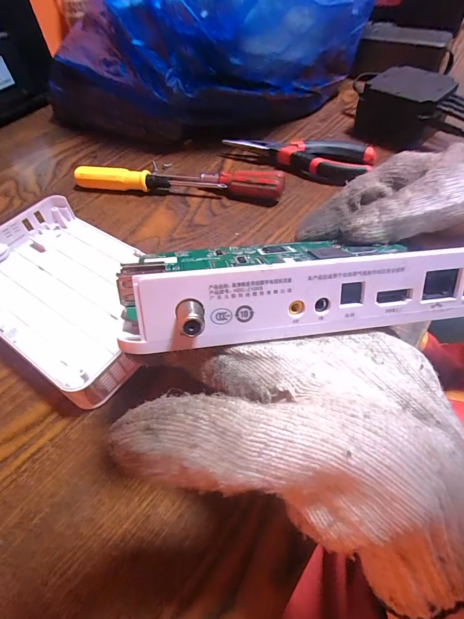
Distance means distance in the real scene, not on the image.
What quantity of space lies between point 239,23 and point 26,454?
0.39 meters

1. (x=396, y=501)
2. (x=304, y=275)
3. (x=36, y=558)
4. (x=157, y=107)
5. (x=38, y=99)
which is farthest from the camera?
(x=38, y=99)

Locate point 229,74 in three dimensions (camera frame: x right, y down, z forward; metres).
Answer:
(-0.002, -0.246, 0.357)

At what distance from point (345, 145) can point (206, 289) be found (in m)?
0.32

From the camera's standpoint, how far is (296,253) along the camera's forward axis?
0.21 meters

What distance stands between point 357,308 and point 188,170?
0.985 ft

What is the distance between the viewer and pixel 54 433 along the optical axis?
0.678 ft

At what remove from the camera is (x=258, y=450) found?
9.7cm

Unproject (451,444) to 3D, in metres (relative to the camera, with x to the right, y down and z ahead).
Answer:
(0.078, 0.048, 0.121)

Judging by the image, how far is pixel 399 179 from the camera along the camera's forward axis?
22.5cm

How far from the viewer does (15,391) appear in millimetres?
224

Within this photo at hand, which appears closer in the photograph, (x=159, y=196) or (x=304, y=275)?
(x=304, y=275)

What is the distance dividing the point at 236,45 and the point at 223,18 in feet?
0.08

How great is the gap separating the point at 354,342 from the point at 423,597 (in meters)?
0.09

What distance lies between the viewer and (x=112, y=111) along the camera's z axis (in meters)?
0.41

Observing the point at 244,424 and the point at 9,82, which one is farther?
the point at 9,82

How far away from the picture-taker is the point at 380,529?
0.10 metres

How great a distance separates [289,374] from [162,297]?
2.07 inches

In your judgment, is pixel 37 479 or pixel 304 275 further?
pixel 37 479

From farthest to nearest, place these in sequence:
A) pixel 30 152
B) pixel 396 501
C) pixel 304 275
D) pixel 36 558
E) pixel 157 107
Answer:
pixel 30 152
pixel 157 107
pixel 36 558
pixel 304 275
pixel 396 501

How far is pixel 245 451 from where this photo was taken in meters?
0.10

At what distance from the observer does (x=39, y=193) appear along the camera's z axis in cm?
36.4

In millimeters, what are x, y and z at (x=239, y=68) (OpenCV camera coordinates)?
(8, -250, 353)
